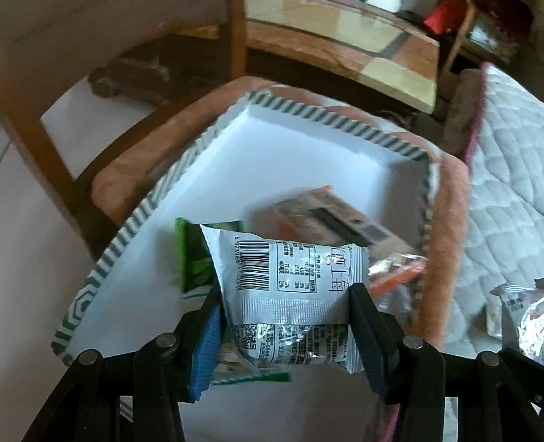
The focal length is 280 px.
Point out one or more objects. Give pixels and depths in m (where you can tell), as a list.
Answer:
- white snack packet [292, 281]: 0.108 m
- orange-edged packet [336, 227]: 0.193 m
- table [350, 35]: 0.629 m
- white striped-rim tray [314, 142]: 0.304 m
- wooden chair [23, 80]

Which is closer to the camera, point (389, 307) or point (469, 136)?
point (389, 307)

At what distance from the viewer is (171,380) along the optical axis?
2.56 inches

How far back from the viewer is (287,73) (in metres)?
0.562

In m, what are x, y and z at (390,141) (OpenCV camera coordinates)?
(0.129, -0.087, 0.273)

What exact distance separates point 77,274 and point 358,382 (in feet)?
2.739

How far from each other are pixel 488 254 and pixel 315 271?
309 mm

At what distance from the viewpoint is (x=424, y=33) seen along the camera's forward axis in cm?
110.1

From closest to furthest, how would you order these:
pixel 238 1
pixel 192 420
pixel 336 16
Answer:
pixel 192 420, pixel 238 1, pixel 336 16

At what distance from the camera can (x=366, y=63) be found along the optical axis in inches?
19.76

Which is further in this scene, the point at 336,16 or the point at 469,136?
the point at 336,16

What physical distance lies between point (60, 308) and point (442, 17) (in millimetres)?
2088

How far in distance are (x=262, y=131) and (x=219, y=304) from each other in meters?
0.249

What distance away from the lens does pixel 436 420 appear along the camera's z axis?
0.042m

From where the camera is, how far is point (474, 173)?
366mm

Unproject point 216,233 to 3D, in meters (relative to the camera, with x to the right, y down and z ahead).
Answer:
(-0.023, 0.005, 0.111)

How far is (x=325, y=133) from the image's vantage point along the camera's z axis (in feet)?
0.985

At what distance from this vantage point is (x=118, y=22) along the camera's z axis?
0.209m
